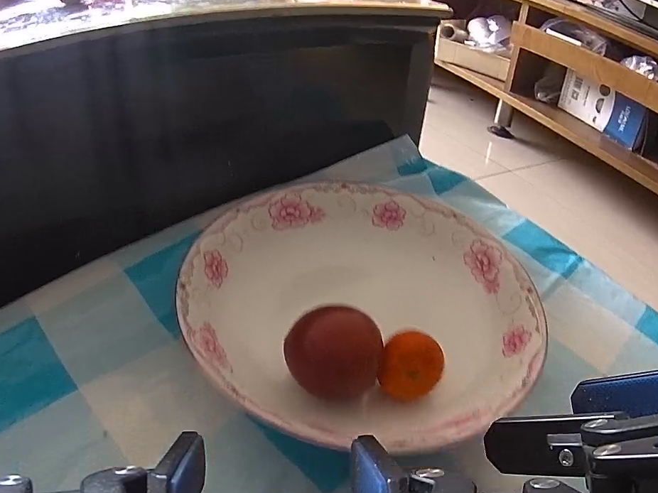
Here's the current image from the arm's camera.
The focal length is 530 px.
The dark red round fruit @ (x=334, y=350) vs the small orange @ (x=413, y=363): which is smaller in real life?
the small orange
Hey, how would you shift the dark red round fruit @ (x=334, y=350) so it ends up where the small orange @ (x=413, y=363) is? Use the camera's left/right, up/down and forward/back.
right 3.6cm, down 0.6cm, forward 1.0cm
